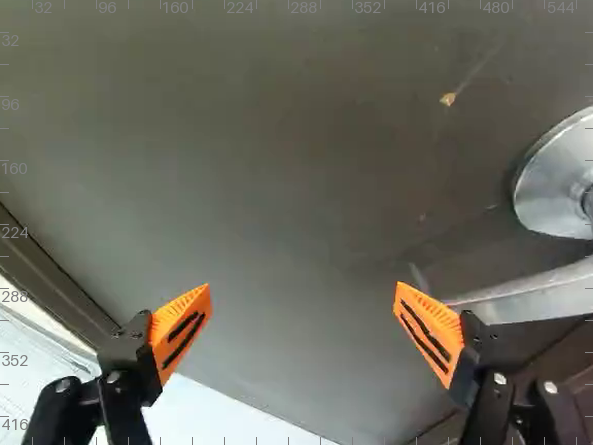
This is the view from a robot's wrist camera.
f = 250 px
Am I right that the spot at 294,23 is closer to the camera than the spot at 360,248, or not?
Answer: Yes.
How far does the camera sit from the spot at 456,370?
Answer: 0.110 metres.
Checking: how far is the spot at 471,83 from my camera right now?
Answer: 0.126 metres.
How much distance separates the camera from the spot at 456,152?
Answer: 0.147 metres.
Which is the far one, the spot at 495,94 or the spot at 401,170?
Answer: The spot at 401,170.
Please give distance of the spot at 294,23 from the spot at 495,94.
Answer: 0.114 metres.
